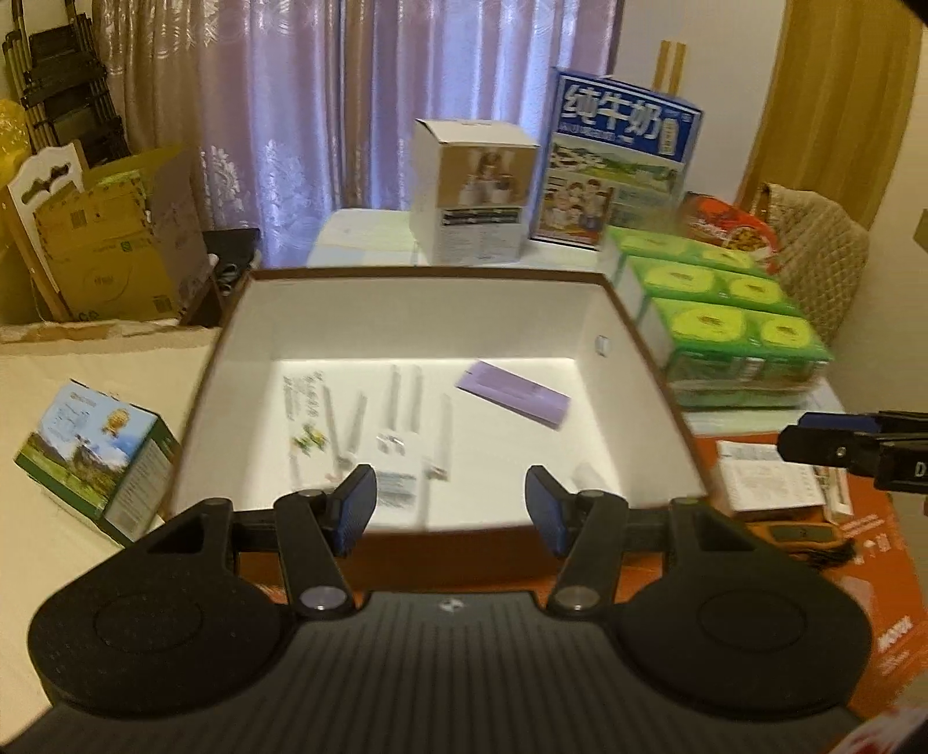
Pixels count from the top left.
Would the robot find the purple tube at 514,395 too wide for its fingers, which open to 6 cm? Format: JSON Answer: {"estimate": false}
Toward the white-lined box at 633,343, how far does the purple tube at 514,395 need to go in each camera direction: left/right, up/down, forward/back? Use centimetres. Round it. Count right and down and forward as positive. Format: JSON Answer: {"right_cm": 10, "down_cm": -5, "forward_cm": -6}
